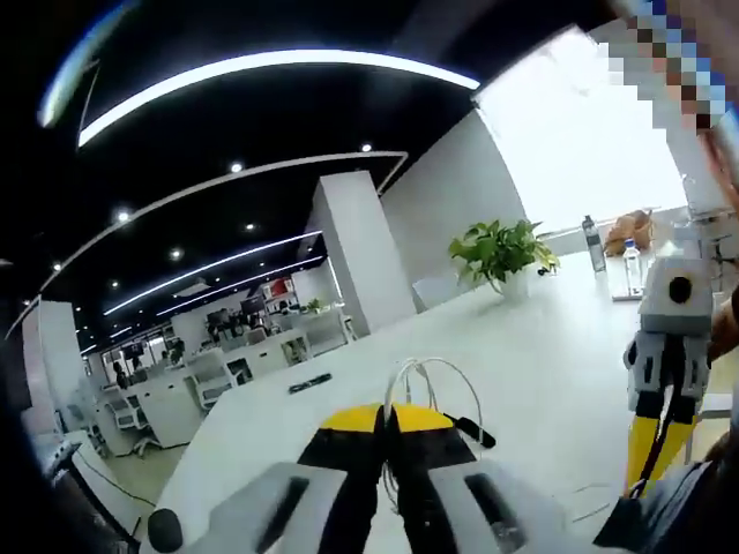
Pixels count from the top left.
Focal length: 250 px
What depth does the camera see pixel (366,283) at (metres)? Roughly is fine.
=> About 3.00 m.
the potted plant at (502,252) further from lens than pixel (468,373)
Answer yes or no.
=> yes
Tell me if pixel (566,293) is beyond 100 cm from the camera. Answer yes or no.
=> no
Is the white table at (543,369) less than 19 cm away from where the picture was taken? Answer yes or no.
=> no
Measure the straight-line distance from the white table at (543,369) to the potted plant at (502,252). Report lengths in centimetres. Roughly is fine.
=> Around 57 cm, point to point.
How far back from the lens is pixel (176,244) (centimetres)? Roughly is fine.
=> Close to 304 cm.
